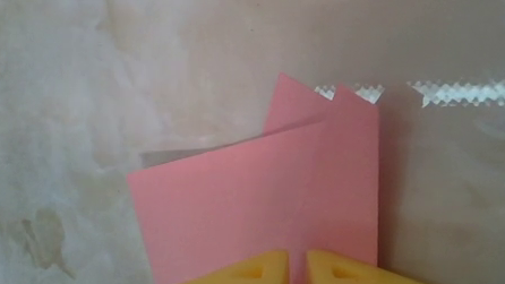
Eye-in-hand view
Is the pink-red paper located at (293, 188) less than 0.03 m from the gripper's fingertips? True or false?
true

